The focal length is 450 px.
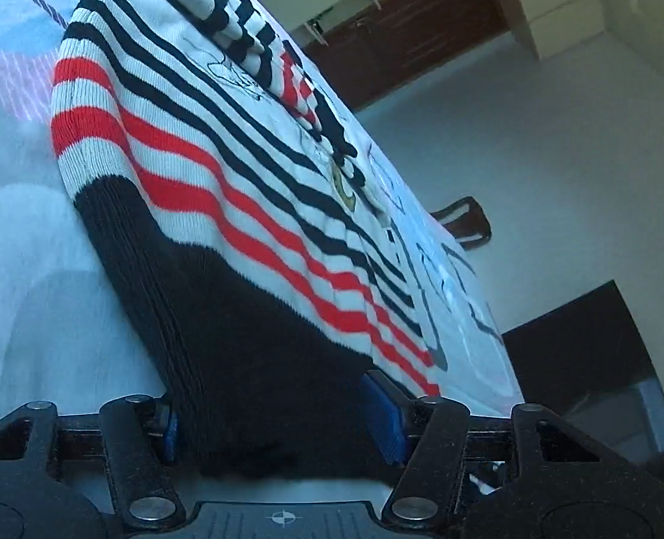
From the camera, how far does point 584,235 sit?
8.167 feet

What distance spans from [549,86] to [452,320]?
314.1 centimetres

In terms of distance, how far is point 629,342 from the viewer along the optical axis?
1.859 m

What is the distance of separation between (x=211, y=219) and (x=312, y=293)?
0.092m

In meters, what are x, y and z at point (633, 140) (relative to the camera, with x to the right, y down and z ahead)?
(2.102, -0.878, 2.513)

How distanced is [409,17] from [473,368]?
3.315m

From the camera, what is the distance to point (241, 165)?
267mm

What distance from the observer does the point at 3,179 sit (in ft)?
0.361

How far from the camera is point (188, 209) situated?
0.188m

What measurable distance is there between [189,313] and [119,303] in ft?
0.086

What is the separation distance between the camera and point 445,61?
3579 mm

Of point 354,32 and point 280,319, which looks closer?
point 280,319

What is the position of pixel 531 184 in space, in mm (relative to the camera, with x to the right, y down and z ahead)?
(1364, -573, 2821)

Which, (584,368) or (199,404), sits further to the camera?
(584,368)

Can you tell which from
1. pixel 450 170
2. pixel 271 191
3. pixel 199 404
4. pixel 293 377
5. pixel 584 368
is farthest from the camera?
pixel 450 170

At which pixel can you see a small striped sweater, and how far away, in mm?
[189, 146], 213 mm

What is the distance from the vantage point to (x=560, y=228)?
8.502ft

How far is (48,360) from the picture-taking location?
0.107 m

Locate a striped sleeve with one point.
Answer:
[248, 21]
